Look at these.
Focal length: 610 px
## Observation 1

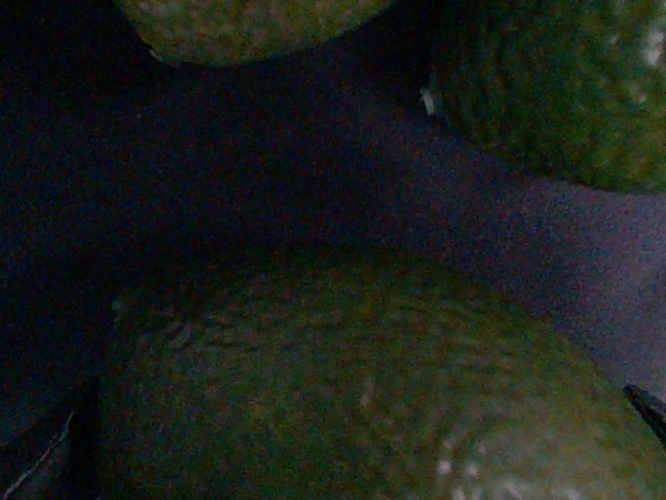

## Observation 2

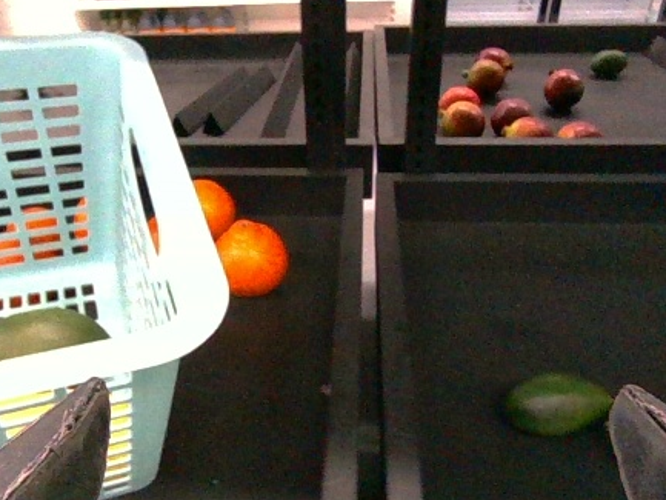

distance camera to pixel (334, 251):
74.1cm.
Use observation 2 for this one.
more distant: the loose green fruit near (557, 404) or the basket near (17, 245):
The loose green fruit.
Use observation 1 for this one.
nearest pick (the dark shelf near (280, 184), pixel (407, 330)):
Pixel (407, 330).
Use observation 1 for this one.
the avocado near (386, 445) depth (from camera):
6.2cm.
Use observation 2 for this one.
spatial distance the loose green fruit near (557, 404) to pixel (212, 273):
40.6cm.
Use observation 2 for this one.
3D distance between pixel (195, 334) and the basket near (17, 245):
31.1cm.
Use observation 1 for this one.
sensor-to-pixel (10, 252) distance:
11.6cm.
